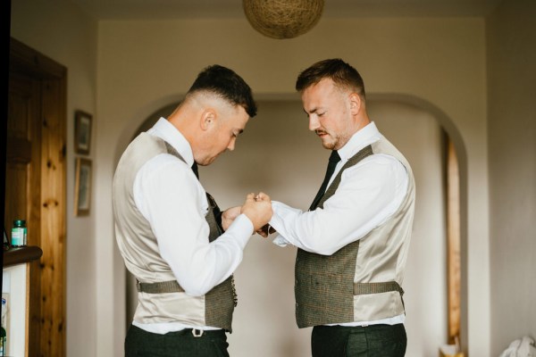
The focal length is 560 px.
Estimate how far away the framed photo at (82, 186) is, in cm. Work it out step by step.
Endpoints: (84, 157), (82, 216)
True span ≈ 36.6 cm
Apparent span = √((84 − 82)² + (216 − 157)²) = 59 px
Depth = focal length × true span ÷ apparent span = 560 × 36.6 ÷ 59 = 347.4 cm
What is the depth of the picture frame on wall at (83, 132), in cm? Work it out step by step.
Endpoints: (83, 110), (83, 154)
True span ≈ 27.6 cm
Apparent span = 154 − 110 = 44 px
Depth = focal length × true span ÷ apparent span = 560 × 27.6 ÷ 44 = 351.3 cm
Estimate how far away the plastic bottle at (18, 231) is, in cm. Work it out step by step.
Endpoints: (19, 219), (18, 246)
True span ≈ 8.0 cm
Apparent span = √((19 − 18)² + (246 − 219)²) = 27 px
Depth = focal length × true span ÷ apparent span = 560 × 8.0 ÷ 27 = 165.9 cm
